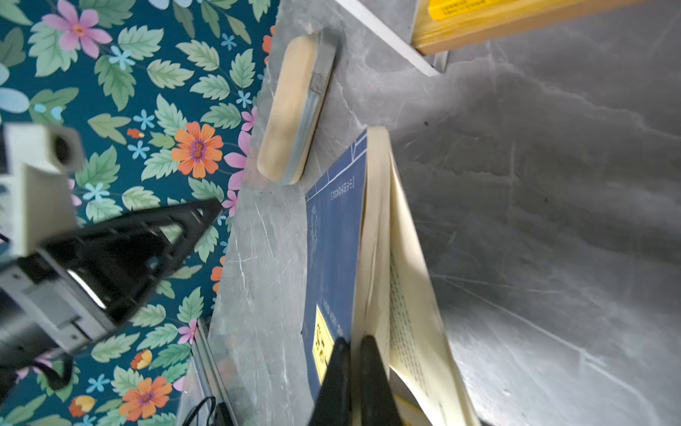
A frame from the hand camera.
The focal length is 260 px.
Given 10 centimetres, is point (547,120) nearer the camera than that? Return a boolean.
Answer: false
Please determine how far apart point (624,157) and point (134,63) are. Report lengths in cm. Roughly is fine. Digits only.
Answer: 64
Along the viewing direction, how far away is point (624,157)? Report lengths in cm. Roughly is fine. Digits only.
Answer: 12
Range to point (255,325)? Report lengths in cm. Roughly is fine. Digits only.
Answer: 40
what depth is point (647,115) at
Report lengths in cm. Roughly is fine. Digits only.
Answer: 12
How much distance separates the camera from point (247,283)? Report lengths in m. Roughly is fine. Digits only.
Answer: 0.45
